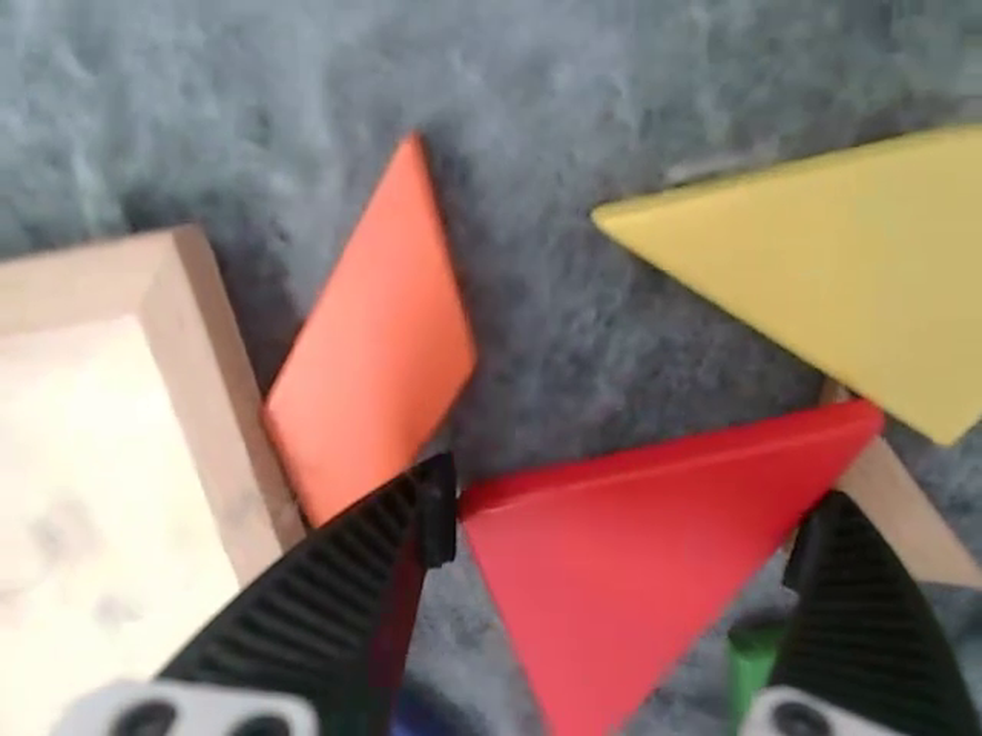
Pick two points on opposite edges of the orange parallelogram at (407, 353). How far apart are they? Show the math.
True size ≈ 2.5 cm
Edges: (315, 304), (466, 384)
Size in pixels = √((466 − 315)² + (384 − 304)²) = 171 px
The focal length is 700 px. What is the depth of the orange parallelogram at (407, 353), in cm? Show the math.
Depth = focal length × true size / size in pixels = 700 × 2.5 / 171 = 10.2 cm
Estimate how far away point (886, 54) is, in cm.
9.3
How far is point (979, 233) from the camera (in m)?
0.10
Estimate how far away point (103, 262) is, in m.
0.10
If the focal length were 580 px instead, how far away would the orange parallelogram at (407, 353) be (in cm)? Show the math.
Depth = focal length × true size / size in pixels = 580 × 2.5 / 171 = 8.5 cm
